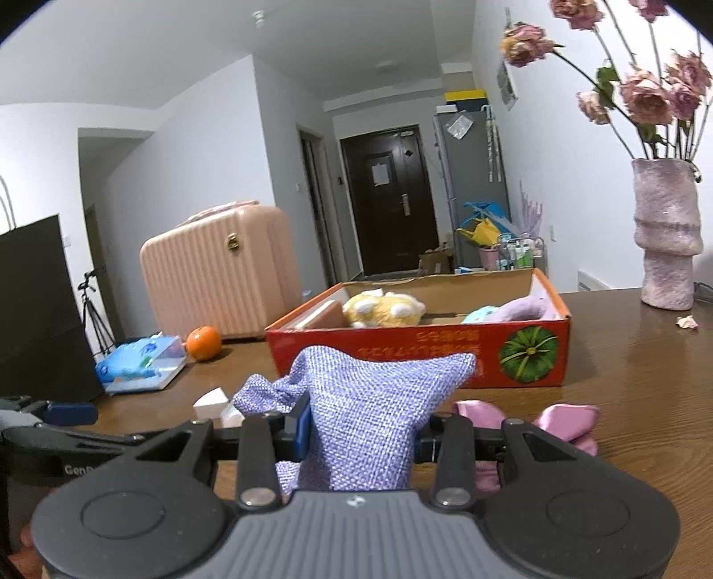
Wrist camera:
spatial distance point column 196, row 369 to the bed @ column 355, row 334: Bed not found
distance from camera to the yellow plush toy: 44.8 cm
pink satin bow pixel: column 566, row 421
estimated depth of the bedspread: Not in the image
